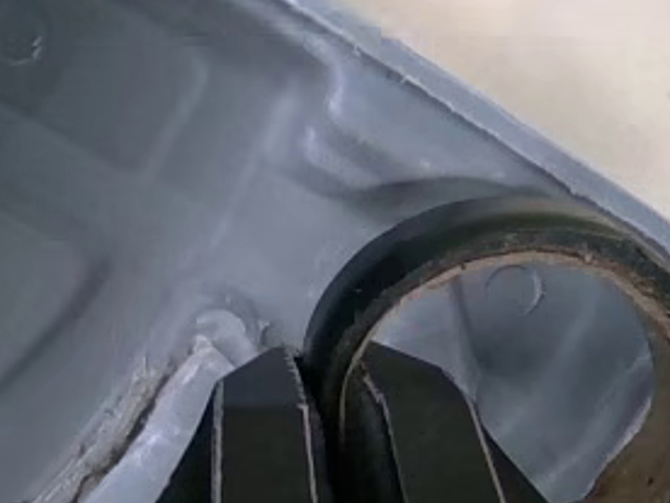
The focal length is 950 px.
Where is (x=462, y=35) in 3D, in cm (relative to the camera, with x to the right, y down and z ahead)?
(1.6, -2.8, 12.7)

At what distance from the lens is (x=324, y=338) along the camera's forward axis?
9.4cm

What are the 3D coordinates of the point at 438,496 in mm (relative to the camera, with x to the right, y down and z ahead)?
(7, 18, 68)

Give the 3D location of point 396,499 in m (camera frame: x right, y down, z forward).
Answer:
(0.004, 0.018, 0.068)

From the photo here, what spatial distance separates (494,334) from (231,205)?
0.040 meters

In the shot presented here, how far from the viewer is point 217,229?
11.9 cm

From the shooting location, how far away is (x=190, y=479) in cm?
7.3

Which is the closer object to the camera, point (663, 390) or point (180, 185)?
point (663, 390)

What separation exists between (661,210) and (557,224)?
0.055 meters

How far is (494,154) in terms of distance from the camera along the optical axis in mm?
124

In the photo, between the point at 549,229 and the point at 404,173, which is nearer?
the point at 549,229

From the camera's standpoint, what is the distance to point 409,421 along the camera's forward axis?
0.076 m

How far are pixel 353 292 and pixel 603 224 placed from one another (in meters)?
0.024

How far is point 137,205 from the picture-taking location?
0.117 m

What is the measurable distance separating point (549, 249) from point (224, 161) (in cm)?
4.6

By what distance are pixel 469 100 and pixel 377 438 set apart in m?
0.059

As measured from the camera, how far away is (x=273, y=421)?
75mm

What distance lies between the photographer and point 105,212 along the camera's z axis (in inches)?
4.61

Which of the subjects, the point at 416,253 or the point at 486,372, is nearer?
the point at 416,253

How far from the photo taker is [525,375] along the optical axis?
13.3cm

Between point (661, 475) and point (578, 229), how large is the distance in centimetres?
2.8
